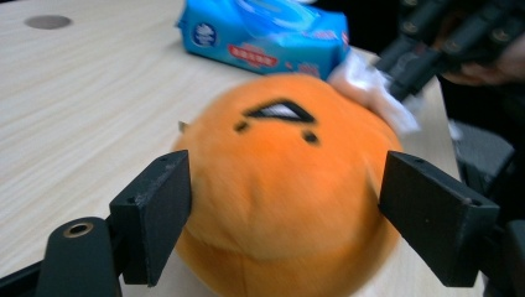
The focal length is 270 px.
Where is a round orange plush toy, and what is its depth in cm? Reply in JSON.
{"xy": [289, 235], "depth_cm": 9.6}
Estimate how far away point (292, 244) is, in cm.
9.6
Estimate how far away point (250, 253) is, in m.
0.092
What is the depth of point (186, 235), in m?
0.096
